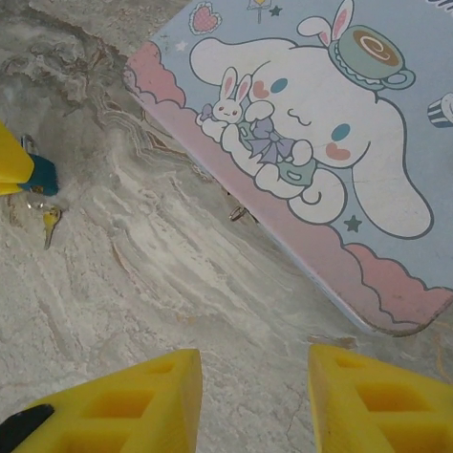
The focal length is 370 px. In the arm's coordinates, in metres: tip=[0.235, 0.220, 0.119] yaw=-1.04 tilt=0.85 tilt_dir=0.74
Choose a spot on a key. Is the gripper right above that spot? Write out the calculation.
Key: pixel (53, 214)
Spot straight below the gripper: (304, 368)
Gap right in the picture ≈ -0.165 m
Gap up in the picture ≈ 0.103 m
Picture right, in the arm's axes = (cos(yaw), sin(yaw)) = (cos(-1.04), sin(-1.04)) = (0.506, -0.862)
Picture up, in the arm's axes = (-sin(yaw), cos(yaw)) = (0.862, 0.506)
Move = gap right × picture right + gap up × picture up = -0.165 × (0.506, -0.862) + 0.103 × (0.862, 0.506) = (0.005, 0.194) m
Goal = tip + move = (0.235, 0.220) + (0.005, 0.194) = (0.240, 0.414) m
Distance to move = √(0.005² + 0.194²) = 0.194 m
Lined up (within 0.02 m)? 0.194 ≥ 0.02, so no
